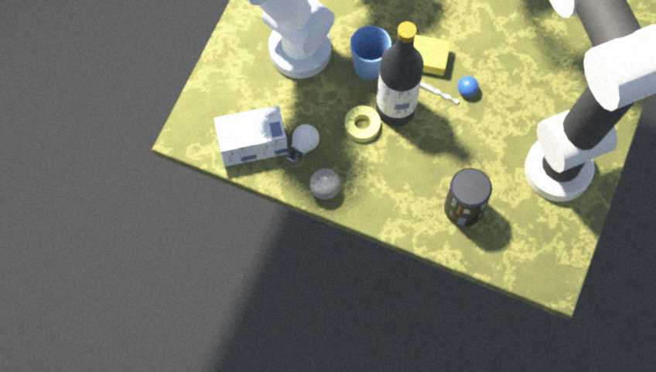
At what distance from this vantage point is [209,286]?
277.9 centimetres

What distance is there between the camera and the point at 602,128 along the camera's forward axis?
1.635 meters

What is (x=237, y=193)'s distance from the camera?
287.6cm

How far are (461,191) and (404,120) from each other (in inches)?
8.46

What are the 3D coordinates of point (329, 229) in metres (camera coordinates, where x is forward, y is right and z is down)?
(2.838, 0.005, 0.118)

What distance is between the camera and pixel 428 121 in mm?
1969

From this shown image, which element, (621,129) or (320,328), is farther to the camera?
(320,328)

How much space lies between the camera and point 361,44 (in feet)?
6.477

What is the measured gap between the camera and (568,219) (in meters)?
1.897

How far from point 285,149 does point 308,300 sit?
3.023 feet

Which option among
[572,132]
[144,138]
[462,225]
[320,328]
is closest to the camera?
[572,132]

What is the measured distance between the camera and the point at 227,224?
2.843 m

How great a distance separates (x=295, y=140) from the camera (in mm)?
1910

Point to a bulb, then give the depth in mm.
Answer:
(302, 142), 1905 mm

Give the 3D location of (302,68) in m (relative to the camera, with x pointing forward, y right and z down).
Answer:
(1.970, -0.048, -0.224)

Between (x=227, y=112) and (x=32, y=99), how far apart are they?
120.8cm

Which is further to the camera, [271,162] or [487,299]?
[487,299]

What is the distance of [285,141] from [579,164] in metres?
0.529
